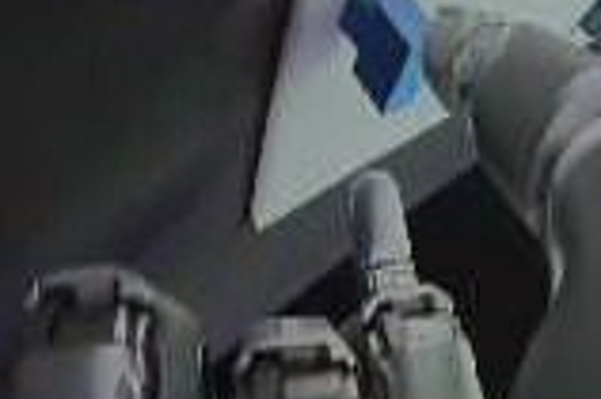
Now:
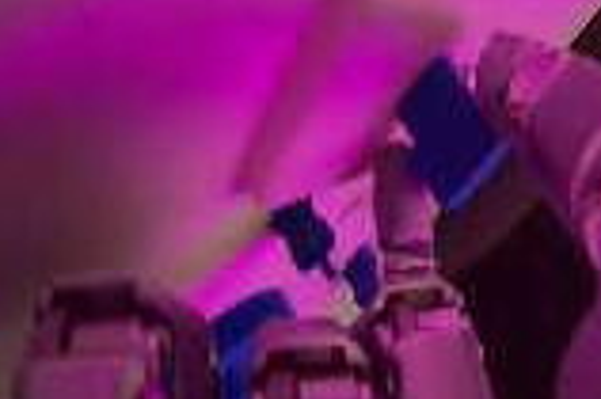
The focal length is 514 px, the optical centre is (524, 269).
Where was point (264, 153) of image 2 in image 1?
out of view
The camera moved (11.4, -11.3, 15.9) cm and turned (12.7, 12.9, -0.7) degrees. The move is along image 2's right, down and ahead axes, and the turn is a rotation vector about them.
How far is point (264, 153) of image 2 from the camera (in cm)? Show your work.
Match in image 1: out of view, so can't triangulate
Depth ~ 10.4 cm
